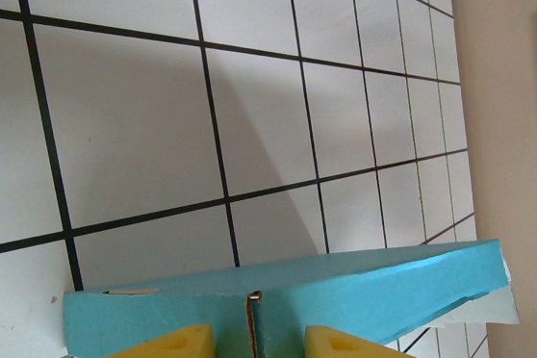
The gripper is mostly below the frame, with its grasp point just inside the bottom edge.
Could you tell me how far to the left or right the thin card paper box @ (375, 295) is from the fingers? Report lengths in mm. 38 to the right
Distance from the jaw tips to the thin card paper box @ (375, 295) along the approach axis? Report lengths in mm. 28
